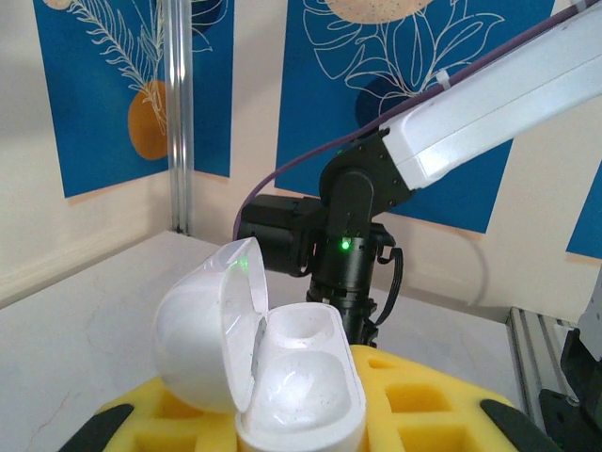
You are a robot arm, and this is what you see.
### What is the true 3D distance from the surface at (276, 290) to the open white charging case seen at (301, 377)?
59.4 centimeters

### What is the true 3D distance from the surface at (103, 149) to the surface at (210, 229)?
30.3 centimeters

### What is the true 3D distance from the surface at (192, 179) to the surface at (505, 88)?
72.8 centimeters

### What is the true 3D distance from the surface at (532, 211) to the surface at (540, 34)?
42.8 centimeters

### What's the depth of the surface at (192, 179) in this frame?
86.5 centimeters

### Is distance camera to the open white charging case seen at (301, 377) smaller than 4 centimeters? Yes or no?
No

